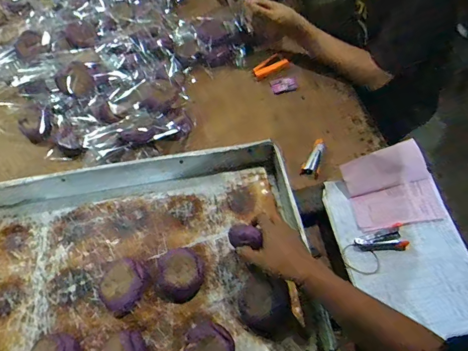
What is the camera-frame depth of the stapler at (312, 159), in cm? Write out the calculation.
Edge pixels: (318, 138), (308, 175)
Actual size across the view ≈ 8.7 cm
Size in pixels = √((318 − 308)² + (175 − 138)²) = 38 px
Focal length ≈ 370 px
Distance = focal length × actual size / size in pixels = 370 × 8.7 / 38 = 84.7 cm
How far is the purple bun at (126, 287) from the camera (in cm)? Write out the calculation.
Edge pixels: (137, 260), (110, 310)
Actual size across the view ≈ 9.9 cm
Size in pixels = √((137 − 110)² + (310 − 260)²) = 57 px
Distance = focal length × actual size / size in pixels = 370 × 9.9 / 57 = 64.3 cm
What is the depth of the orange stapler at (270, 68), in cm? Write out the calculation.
Edge pixels: (254, 77), (288, 59)
Actual size across the view ≈ 10.2 cm
Size in pixels = √((288 − 254)² + (77 − 59)²) = 38 px
Distance = focal length × actual size / size in pixels = 370 × 10.2 / 38 = 99.3 cm
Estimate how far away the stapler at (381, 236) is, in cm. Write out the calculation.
Edge pixels: (352, 243), (401, 226)
Actual size across the view ≈ 9.5 cm
Size in pixels = √((401 − 352)² + (243 − 226)²) = 52 px
Distance = focal length × actual size / size in pixels = 370 × 9.5 / 52 = 67.6 cm
